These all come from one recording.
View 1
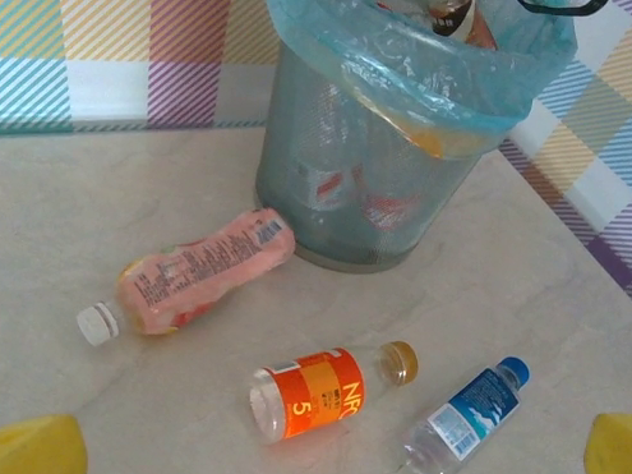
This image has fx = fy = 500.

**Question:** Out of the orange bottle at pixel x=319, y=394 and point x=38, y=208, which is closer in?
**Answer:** the orange bottle at pixel x=319, y=394

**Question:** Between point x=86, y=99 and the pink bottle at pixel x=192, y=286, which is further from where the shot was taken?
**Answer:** point x=86, y=99

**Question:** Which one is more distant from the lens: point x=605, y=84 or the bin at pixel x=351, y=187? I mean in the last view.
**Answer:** point x=605, y=84

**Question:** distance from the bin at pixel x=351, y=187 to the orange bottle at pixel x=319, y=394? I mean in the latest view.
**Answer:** 18.7cm

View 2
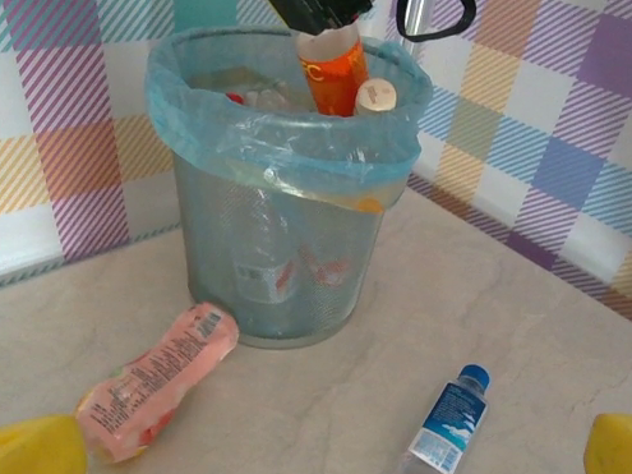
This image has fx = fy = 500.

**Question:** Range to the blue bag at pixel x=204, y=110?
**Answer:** 38.2cm

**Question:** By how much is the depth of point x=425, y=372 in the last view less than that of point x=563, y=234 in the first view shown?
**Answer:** 17.4cm

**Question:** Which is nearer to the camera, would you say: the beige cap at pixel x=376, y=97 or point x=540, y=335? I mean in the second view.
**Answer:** the beige cap at pixel x=376, y=97

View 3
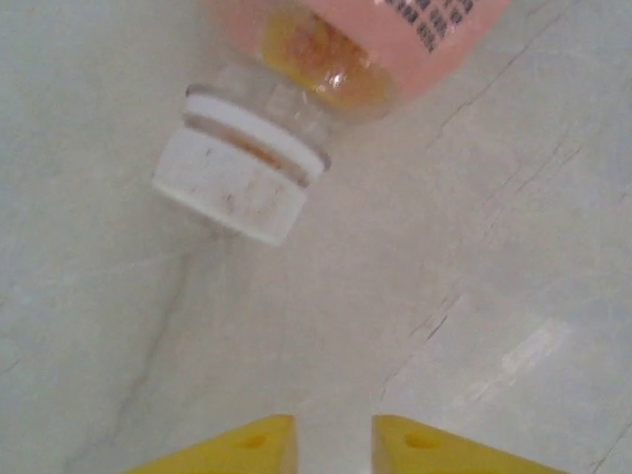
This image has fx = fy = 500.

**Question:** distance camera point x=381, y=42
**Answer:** 8.8cm

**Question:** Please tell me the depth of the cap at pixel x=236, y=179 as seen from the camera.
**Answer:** 9.1cm

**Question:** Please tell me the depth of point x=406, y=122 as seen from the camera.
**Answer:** 14.7cm

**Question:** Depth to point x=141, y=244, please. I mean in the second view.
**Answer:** 68.5cm

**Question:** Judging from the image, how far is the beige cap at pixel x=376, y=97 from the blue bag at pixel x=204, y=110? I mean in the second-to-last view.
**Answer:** 13.9cm

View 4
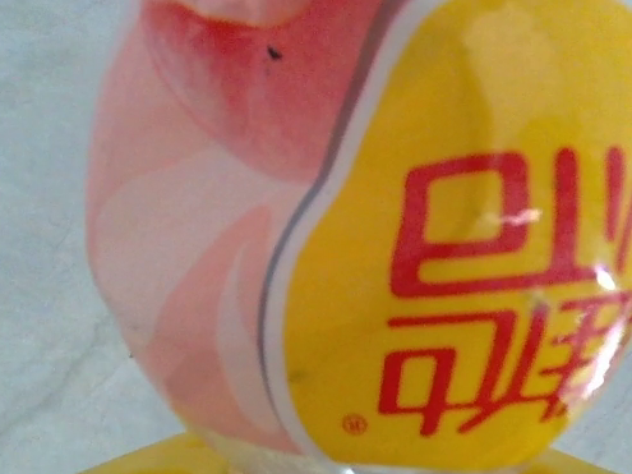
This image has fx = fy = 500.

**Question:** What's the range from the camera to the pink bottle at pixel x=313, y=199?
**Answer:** 5.1cm

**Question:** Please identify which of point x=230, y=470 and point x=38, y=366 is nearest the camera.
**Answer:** point x=230, y=470

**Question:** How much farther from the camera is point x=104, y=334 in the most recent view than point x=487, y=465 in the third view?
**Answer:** 15.3cm

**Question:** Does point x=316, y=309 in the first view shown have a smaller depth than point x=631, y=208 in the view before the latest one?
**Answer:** no

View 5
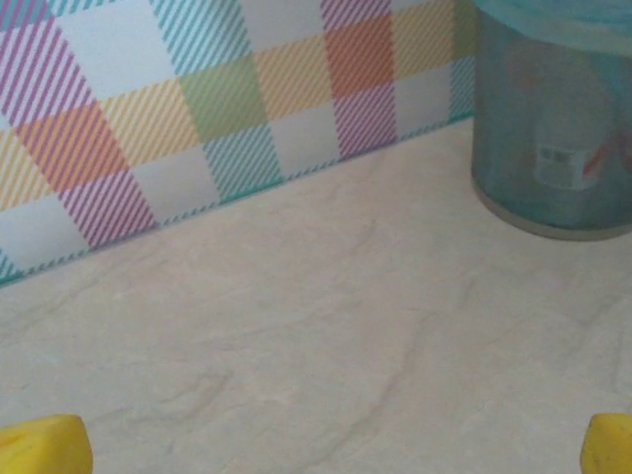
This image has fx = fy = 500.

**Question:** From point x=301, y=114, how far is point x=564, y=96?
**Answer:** 32.9cm

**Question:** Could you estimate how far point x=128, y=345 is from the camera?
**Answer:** 51.3cm

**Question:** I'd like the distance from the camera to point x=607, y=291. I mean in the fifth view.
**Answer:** 47.8cm

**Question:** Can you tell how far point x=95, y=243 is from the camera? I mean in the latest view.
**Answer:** 64.5cm

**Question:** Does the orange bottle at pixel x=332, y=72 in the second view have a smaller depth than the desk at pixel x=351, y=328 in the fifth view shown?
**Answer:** yes

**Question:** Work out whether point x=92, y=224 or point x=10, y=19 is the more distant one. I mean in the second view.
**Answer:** point x=92, y=224

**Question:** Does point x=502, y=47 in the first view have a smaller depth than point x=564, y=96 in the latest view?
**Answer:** no

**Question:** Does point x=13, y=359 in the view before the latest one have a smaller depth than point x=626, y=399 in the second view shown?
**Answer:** yes

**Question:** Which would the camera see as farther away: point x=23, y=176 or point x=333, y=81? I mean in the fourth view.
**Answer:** point x=23, y=176

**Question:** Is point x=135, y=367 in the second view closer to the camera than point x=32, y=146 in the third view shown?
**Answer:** no

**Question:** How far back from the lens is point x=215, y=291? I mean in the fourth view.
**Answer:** 5.4cm

